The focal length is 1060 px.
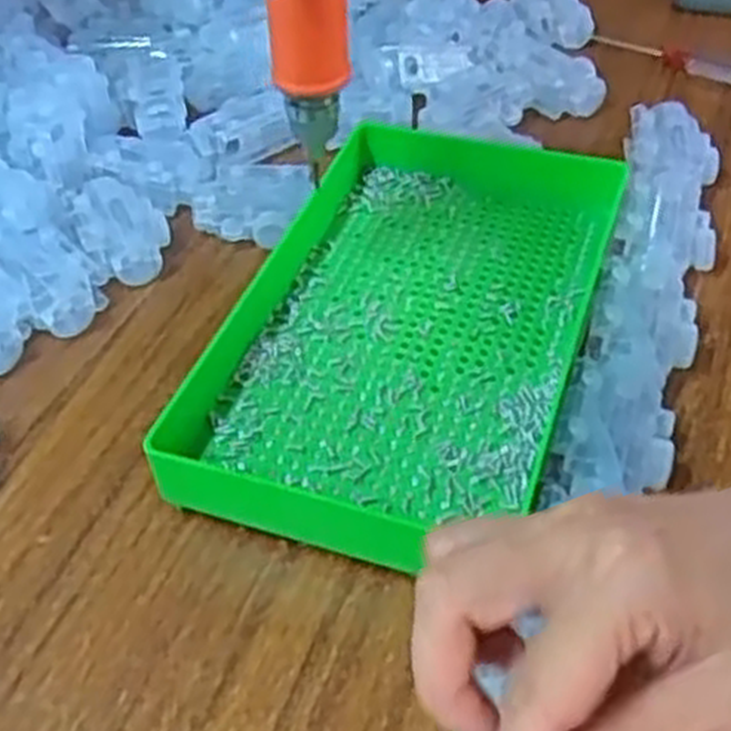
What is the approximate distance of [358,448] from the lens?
1.427 feet

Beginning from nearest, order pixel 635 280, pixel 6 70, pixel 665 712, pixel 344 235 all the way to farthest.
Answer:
pixel 665 712, pixel 635 280, pixel 344 235, pixel 6 70

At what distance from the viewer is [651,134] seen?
561 mm

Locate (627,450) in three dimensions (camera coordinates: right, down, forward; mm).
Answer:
(101, 31, 419)

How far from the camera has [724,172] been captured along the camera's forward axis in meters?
0.569

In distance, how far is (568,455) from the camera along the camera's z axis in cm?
41.7

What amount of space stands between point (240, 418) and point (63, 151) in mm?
197

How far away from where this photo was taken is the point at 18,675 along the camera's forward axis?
38.7 cm

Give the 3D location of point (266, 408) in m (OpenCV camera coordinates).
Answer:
(-0.042, 0.017, 0.451)

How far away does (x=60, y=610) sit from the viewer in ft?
1.326

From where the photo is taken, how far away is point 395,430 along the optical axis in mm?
441

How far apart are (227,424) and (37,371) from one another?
10.4 cm

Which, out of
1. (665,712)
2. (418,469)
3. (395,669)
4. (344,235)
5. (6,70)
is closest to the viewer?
(665,712)

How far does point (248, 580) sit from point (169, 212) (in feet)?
0.755

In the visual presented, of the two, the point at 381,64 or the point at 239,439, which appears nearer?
the point at 239,439

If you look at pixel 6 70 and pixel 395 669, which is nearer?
pixel 395 669

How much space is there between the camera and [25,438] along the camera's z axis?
46.0cm

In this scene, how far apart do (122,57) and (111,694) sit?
403 mm

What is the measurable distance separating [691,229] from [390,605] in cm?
24.1

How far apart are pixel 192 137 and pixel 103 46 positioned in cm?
13.5

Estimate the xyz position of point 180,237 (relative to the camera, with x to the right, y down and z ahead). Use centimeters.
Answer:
(-9.8, -6.8, 55.7)

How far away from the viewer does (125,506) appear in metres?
0.435

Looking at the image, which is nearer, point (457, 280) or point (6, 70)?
point (457, 280)
